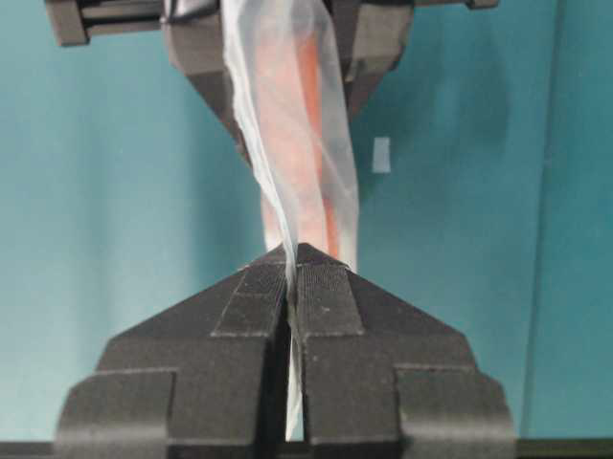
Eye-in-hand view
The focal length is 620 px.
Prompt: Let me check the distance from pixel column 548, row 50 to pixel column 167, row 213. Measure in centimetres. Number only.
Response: 21.2

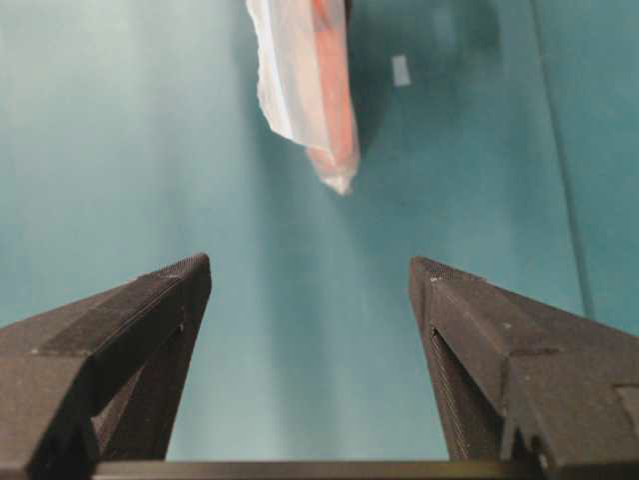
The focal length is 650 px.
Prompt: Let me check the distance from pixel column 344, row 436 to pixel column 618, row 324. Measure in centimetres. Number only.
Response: 17.5

